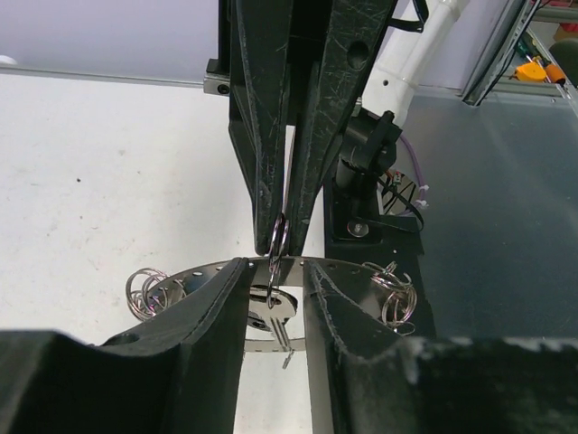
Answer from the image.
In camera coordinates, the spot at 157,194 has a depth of 57.1 centimetres.
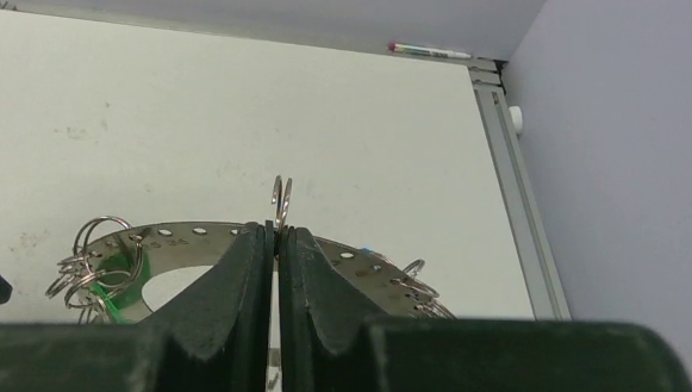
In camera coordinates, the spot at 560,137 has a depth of 68.5 centimetres.
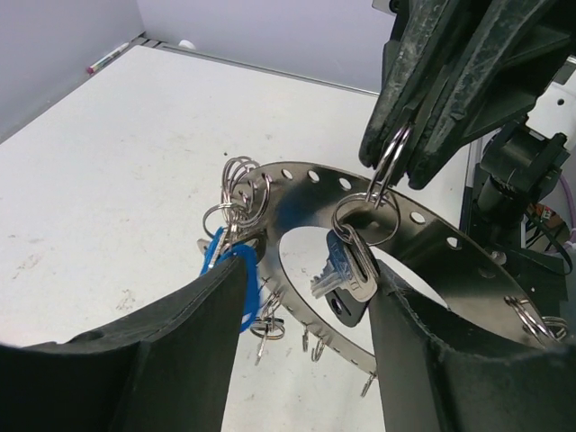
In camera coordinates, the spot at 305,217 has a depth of 16.7 centimetres.
